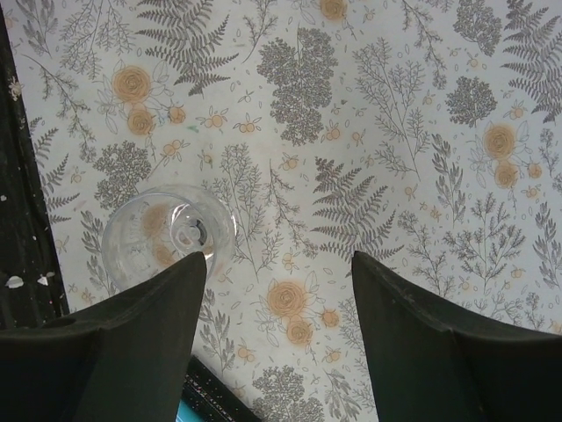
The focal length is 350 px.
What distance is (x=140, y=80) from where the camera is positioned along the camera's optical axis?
0.370 meters

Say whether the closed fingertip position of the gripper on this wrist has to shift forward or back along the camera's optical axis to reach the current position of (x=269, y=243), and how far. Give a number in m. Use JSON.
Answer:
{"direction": "forward", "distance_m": 0.239}

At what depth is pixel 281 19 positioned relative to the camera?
0.381 meters

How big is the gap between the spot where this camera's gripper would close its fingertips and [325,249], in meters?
0.251

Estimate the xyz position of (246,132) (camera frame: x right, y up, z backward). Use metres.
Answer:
(-0.039, 0.091, -0.382)

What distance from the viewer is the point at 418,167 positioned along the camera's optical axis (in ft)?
1.316

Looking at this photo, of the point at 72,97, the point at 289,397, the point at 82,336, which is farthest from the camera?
the point at 289,397

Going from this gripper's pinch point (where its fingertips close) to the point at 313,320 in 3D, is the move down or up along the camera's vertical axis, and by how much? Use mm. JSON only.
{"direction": "down", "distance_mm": 102}

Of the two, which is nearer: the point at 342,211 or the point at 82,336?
the point at 82,336

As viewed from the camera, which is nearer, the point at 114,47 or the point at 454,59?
the point at 114,47

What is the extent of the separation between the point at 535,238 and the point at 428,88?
22.6 centimetres

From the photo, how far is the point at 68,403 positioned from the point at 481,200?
449mm

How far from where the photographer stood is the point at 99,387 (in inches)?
2.54

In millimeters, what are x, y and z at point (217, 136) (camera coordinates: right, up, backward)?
(-70, 86, -379)

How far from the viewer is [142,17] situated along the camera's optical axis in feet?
1.207

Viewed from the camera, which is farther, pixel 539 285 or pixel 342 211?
pixel 539 285

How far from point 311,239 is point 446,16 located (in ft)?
0.998

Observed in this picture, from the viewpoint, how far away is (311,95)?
38.7cm

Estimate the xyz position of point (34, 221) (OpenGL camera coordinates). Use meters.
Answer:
(-0.267, -0.007, -0.369)

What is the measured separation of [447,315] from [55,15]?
45.8cm

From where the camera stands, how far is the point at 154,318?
90 millimetres

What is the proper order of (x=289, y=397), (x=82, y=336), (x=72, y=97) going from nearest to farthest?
(x=82, y=336) → (x=72, y=97) → (x=289, y=397)

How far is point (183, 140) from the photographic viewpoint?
1.234 ft

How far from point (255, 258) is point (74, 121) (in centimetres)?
24.5

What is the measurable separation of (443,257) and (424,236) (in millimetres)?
34

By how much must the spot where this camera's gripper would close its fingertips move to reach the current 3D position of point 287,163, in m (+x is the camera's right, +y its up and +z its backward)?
(0.008, 0.076, -0.238)

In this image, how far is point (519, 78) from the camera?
1.341 feet
